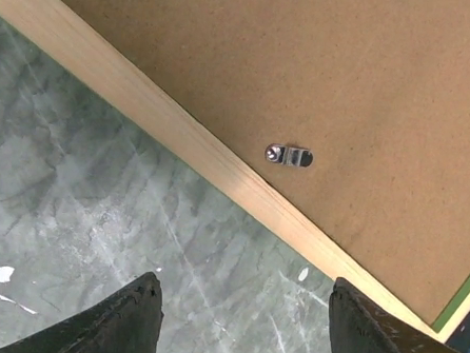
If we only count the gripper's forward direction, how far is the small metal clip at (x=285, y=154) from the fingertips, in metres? 0.068 m
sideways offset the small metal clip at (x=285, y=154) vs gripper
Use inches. right 0.6 in
